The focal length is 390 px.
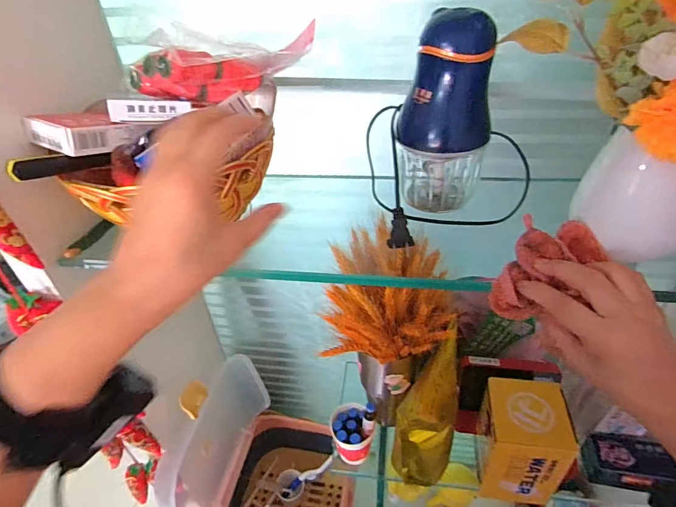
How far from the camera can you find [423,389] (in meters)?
0.480

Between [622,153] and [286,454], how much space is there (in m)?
0.967

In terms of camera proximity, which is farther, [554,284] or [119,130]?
[119,130]

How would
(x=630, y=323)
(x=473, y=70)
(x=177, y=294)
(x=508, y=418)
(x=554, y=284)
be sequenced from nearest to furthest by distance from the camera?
1. (x=177, y=294)
2. (x=630, y=323)
3. (x=554, y=284)
4. (x=473, y=70)
5. (x=508, y=418)

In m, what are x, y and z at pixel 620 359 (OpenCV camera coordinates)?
(0.206, 0.078, 0.287)

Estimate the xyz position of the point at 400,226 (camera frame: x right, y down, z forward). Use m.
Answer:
(0.062, -0.027, 0.394)

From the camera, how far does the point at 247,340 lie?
0.830 meters

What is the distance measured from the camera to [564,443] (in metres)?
0.490

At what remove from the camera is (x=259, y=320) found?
810 millimetres

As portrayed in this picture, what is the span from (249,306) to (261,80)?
48.1 cm

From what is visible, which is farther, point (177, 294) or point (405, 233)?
point (405, 233)

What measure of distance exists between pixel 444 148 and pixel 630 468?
1.739 feet

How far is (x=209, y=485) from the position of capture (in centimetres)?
79.4

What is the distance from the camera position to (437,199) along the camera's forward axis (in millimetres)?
450

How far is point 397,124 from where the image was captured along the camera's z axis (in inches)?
16.72

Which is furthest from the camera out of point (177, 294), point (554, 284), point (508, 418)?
point (508, 418)

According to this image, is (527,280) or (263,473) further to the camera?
(263,473)

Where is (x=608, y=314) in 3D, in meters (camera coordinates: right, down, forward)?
(0.202, 0.046, 0.293)

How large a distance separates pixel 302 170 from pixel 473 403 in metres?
0.462

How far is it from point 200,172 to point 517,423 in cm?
49.9

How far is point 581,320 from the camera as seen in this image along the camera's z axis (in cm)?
29.9

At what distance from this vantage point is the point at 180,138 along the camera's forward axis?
0.817ft

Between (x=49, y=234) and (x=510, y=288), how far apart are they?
46.6cm
